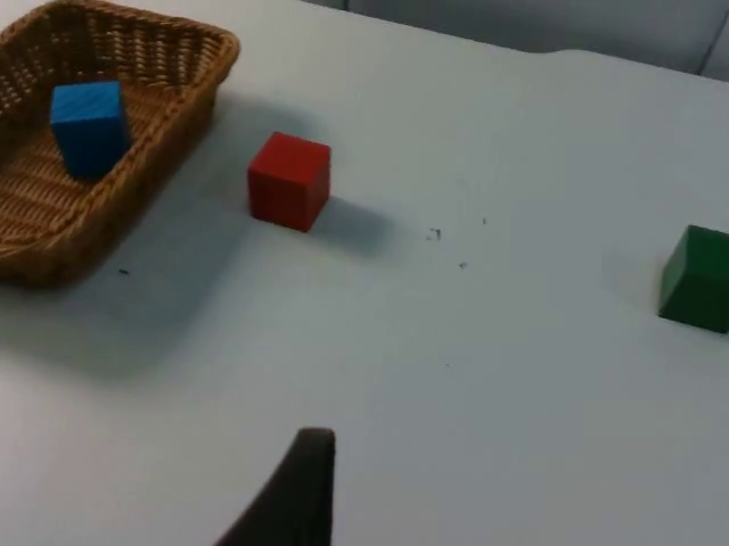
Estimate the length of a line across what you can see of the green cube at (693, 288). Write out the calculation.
True span ≈ 7.1 cm
Opposite edges: (693, 225), (693, 325)
Apparent span = 325 − 225 = 100 px
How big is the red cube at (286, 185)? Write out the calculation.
True span ≈ 6.8 cm
Opposite edges: (276, 223), (301, 138)
Apparent span = √((301 − 276)² + (223 − 138)²) = 89 px
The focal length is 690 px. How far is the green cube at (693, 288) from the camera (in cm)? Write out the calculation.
Depth = focal length × true span ÷ apparent span = 690 × 7.1 ÷ 100 = 49.0 cm
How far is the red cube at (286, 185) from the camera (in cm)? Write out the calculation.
Depth = focal length × true span ÷ apparent span = 690 × 6.8 ÷ 89 = 52.7 cm
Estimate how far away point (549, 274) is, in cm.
52.4
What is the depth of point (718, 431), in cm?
44.2
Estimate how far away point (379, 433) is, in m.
0.430
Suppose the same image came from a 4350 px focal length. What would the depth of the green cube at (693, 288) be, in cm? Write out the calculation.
Depth = focal length × true span ÷ apparent span = 4350 × 7.1 ÷ 100 = 308.9 cm
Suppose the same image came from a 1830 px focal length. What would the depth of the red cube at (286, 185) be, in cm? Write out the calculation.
Depth = focal length × true span ÷ apparent span = 1830 × 6.8 ÷ 89 = 139.8 cm
